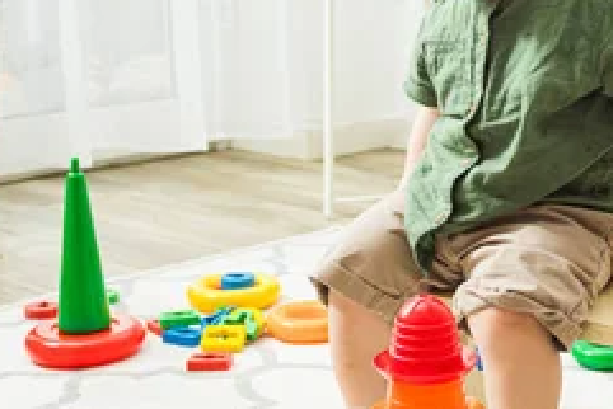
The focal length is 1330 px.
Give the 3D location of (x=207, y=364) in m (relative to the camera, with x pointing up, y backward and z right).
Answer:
(-0.21, -1.77, -0.13)

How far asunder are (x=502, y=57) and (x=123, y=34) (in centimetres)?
186

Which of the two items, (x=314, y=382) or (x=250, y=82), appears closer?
(x=314, y=382)

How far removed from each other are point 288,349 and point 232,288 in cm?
24

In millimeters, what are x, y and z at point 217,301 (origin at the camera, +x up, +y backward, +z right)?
(-141, -2008, -128)

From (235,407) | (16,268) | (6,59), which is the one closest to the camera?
(235,407)

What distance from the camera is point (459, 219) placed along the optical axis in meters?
1.37

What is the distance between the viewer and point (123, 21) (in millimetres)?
3100

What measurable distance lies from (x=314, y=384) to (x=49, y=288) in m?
0.68

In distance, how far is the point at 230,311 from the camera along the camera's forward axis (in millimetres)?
1947

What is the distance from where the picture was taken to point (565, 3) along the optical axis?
1.33m

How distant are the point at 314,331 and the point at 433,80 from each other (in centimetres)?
53

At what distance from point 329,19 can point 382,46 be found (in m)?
0.82

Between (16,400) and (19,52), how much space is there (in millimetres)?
1414

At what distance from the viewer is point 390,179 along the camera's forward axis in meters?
3.02

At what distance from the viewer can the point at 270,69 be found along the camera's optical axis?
10.7ft

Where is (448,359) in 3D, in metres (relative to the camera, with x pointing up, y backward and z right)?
(-0.10, -0.82, 0.09)

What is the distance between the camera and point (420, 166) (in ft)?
4.71

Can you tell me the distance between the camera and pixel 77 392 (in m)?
1.73

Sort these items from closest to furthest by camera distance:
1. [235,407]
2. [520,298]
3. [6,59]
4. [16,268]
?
[520,298]
[235,407]
[16,268]
[6,59]

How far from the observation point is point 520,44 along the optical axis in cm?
135

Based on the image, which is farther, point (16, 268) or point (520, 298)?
point (16, 268)
